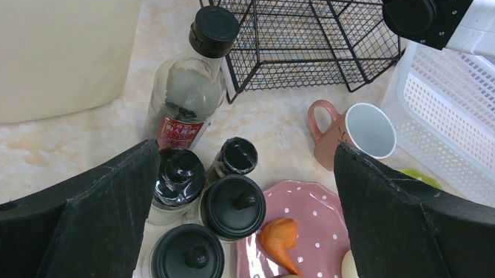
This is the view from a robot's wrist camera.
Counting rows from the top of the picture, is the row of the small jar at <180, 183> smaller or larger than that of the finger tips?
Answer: larger
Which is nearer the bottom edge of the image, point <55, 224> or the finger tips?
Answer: point <55, 224>
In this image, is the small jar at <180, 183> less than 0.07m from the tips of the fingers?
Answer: no
